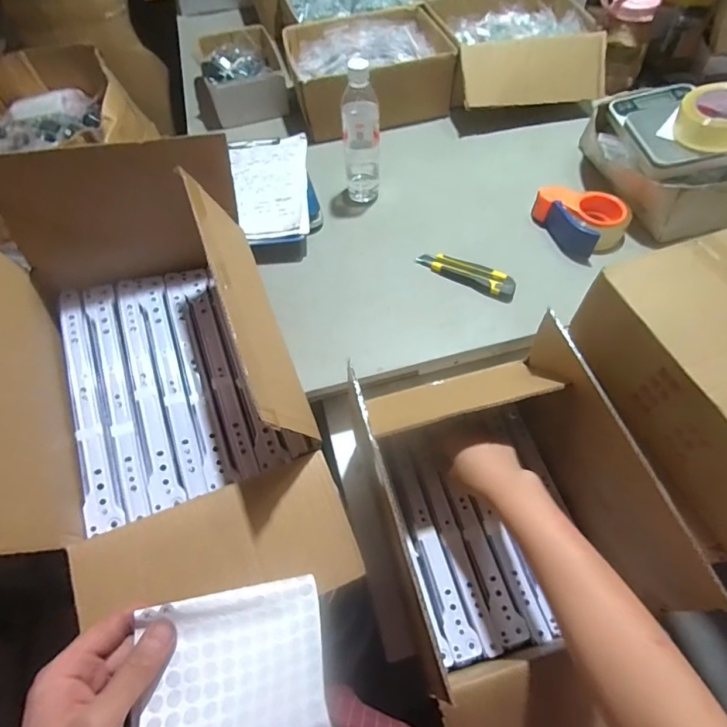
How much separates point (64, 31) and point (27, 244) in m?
1.465

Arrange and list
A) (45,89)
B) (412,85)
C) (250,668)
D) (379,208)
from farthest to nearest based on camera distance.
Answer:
(45,89)
(412,85)
(379,208)
(250,668)

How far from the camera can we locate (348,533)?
423mm

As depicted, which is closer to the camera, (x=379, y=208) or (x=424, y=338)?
(x=424, y=338)

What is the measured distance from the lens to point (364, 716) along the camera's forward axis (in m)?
0.368

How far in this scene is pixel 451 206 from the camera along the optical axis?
83.9 cm

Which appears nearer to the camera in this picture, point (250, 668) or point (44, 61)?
point (250, 668)

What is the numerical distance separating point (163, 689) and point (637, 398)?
53.5cm

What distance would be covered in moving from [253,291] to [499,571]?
0.439m

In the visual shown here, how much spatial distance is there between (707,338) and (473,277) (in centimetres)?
33.4

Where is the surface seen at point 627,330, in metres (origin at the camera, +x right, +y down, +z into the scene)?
(0.295, -0.037, 0.491)

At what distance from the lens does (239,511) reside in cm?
41.5

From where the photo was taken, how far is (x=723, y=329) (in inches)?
17.80

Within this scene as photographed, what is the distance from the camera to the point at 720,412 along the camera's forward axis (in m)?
0.410

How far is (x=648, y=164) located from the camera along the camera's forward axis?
0.728 metres

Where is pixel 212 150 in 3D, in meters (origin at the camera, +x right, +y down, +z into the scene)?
(-0.167, -0.236, 0.486)

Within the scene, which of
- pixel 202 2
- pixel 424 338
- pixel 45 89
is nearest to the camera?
pixel 424 338

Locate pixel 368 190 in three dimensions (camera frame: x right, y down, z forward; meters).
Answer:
(0.009, -0.328, 0.834)

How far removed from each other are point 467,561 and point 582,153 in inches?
31.49

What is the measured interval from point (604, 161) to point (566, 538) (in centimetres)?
68.1

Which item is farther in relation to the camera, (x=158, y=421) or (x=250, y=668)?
(x=158, y=421)

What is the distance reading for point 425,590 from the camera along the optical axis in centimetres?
52.6

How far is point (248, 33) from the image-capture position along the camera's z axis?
1080mm
